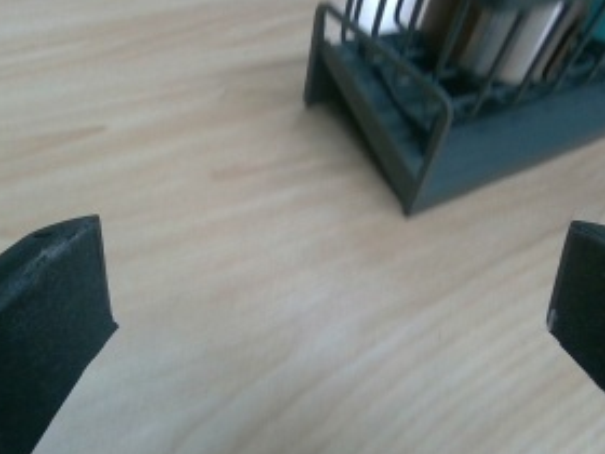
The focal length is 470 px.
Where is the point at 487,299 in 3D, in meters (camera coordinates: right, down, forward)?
(0.075, 0.030, 0.195)

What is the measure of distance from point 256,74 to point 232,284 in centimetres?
15.1

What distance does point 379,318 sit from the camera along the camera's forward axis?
181 millimetres

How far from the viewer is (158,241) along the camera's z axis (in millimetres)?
189

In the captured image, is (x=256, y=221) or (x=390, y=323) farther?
(x=256, y=221)

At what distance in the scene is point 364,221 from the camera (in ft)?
0.698

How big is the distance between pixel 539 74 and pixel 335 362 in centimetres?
17.2

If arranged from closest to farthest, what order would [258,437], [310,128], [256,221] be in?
[258,437] < [256,221] < [310,128]

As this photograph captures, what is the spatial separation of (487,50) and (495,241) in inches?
3.32

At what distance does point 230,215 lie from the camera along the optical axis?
20.4 cm

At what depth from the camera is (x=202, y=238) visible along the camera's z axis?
19.3cm

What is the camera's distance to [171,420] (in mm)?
145

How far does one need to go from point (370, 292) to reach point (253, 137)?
0.341 feet

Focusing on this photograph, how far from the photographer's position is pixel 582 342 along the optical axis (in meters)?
0.085

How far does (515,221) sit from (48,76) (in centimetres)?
25.5

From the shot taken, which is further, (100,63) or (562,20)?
(100,63)

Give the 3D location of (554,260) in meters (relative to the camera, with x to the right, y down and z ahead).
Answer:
(0.113, 0.015, 0.215)

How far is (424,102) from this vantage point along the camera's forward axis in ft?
0.757

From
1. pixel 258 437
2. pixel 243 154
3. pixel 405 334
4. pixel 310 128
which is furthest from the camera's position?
pixel 310 128

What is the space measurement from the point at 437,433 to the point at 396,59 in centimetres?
14.2

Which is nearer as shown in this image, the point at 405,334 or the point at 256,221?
the point at 405,334

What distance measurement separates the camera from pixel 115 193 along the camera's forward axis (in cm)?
20.3

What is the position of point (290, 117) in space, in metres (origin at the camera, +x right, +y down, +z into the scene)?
(-0.007, -0.060, 0.257)
